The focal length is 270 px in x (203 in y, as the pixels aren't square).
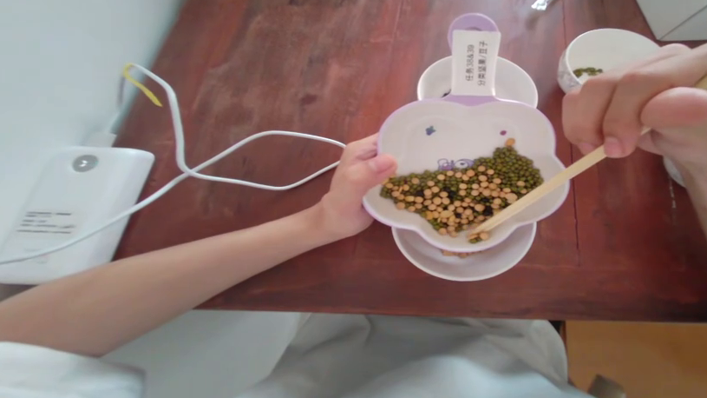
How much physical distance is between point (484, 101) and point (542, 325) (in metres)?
0.474

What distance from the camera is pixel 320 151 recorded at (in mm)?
306

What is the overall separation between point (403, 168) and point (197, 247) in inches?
7.06

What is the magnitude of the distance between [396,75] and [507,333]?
0.468 metres

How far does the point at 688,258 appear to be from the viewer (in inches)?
8.73

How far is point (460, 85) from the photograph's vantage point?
0.146m

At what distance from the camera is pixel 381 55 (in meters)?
0.301

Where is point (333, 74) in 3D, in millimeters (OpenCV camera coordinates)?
(-27, -188, 312)

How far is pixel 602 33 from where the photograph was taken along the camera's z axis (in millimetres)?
190

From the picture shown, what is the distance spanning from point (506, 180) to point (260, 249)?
0.209 m

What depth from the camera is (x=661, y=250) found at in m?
0.228

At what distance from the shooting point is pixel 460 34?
131mm

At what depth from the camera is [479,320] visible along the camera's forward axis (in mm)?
411

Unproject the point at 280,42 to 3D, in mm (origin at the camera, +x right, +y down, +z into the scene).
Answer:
(-89, -244, 326)

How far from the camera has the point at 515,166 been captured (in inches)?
7.58

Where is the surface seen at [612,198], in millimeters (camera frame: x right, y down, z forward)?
(274, 8, 240)

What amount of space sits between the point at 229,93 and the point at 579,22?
17.97 inches
